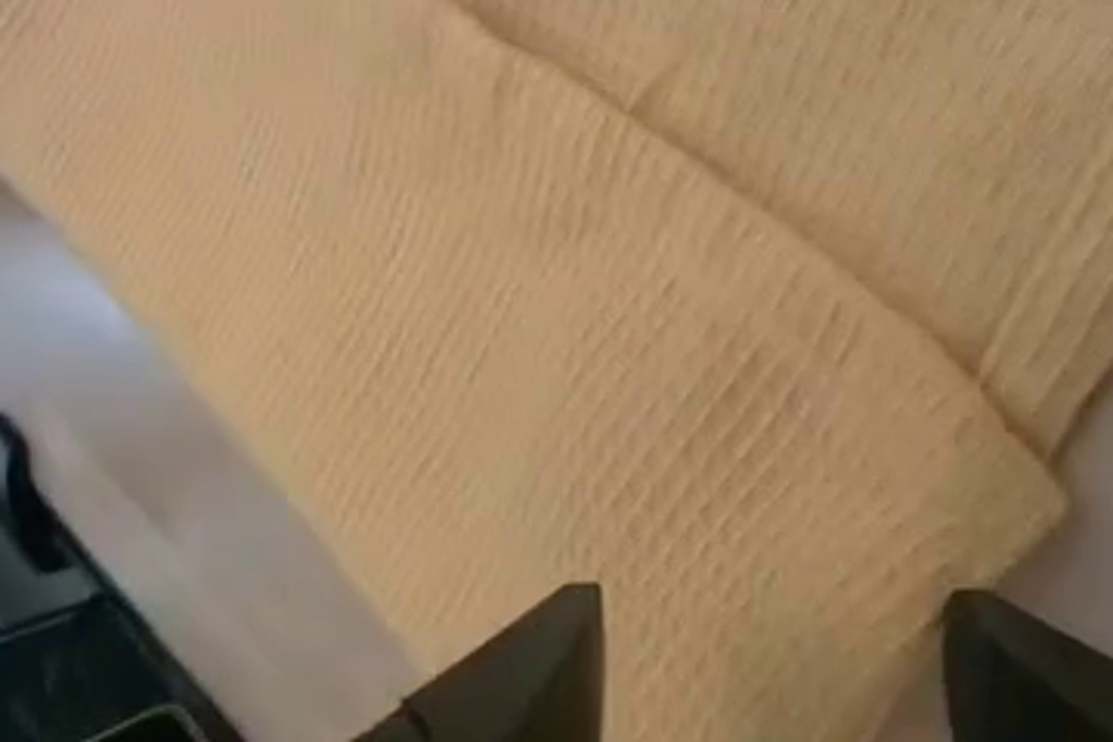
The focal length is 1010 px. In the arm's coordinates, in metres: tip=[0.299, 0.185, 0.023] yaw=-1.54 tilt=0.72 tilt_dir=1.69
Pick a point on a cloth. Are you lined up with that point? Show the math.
Cloth: at (638, 211)
Where the gripper would land if lowered straight down: (896, 543)
Gap right in the image: about -0.047 m
Gap up in the image: about 0.034 m
Image right, in the arm's axes = (cos(yaw), sin(yaw)) = (cos(-1.54), sin(-1.54)) = (0.031, -1.000)
Image up, in the arm's axes = (-sin(yaw), cos(yaw)) = (1.000, 0.031)
Move = gap right * image right + gap up * image up = -0.047 * (0.031, -1.000) + 0.034 * (1.000, 0.031) = (0.033, 0.048) m
Goal = tip + move = (0.299, 0.185) + (0.033, 0.048) = (0.332, 0.233) m
Length of the move = sqrt(0.033^2 + 0.048^2) = 0.058 m
Lined up (within 0.02 m)? 0.058 >= 0.02, so no
